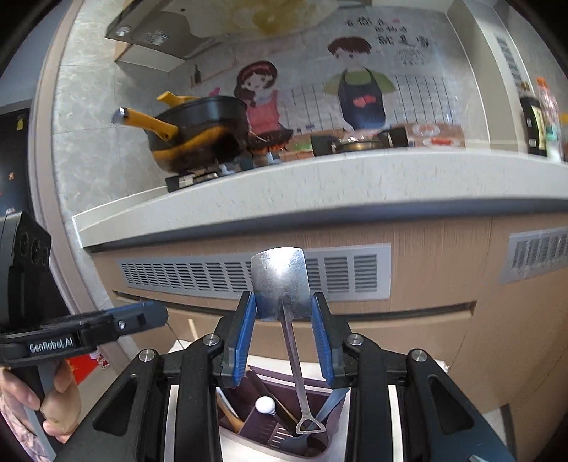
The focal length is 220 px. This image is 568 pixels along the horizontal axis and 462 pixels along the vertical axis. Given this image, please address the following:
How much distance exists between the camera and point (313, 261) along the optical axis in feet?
0.916

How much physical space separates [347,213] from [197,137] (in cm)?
41.3

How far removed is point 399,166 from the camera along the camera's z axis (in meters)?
0.187

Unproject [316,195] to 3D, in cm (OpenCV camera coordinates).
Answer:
(3.6, -4.7, 22.5)

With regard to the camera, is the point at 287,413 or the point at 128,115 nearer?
the point at 287,413

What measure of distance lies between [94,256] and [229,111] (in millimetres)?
595

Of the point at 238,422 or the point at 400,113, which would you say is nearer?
the point at 238,422

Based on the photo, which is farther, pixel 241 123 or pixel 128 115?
pixel 241 123

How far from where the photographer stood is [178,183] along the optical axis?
1.870 feet

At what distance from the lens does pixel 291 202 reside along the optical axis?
236 millimetres

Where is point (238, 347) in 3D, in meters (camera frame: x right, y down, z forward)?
(-0.017, 0.041, 0.076)

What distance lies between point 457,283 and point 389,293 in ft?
0.340

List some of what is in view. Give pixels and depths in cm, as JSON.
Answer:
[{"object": "kitchen counter", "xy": [320, 181], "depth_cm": 21.8}, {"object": "metal spatula", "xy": [280, 280], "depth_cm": 12.1}]

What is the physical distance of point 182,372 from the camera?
59 mm

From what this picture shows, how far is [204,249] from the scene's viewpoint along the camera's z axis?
32.9 centimetres

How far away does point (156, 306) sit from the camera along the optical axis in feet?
0.466

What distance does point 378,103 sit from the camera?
0.615m

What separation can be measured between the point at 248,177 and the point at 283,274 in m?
0.153
